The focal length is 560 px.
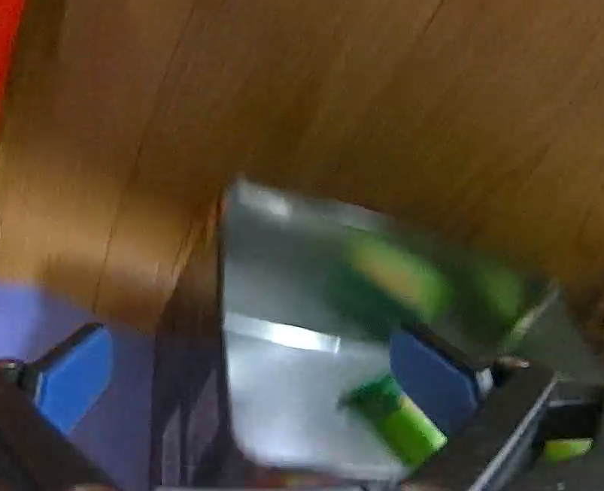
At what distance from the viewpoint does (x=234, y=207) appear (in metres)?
0.208

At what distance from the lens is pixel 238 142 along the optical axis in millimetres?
247

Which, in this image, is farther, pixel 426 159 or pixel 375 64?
pixel 426 159

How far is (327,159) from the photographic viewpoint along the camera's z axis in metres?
0.256

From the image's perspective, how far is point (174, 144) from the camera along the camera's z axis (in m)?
0.245

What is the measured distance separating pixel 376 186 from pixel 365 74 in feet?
0.193

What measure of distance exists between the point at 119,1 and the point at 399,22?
0.114 metres

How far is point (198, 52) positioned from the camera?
8.61 inches

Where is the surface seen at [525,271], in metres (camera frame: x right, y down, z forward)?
(0.121, 0.015, 0.286)

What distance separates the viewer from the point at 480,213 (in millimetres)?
280

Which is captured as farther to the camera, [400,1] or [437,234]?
[437,234]

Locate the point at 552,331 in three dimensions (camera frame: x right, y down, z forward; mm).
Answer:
(129, 46, 266)

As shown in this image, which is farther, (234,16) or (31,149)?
(31,149)

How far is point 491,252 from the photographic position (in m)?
0.299

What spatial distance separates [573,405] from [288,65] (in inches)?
7.13

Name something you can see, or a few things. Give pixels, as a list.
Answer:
- silver-lined box [290,370]

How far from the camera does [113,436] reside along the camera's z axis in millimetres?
194

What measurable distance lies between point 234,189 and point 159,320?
0.071 metres
